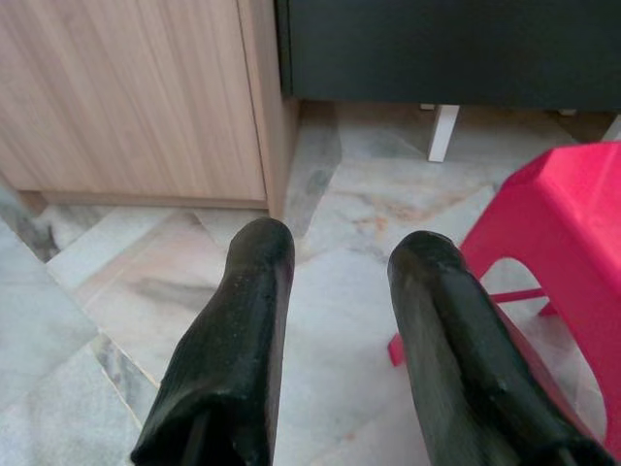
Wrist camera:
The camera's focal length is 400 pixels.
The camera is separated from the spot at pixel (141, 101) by 65.8cm.
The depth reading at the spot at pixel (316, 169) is 102.6cm.
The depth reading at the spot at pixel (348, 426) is 61.7cm.
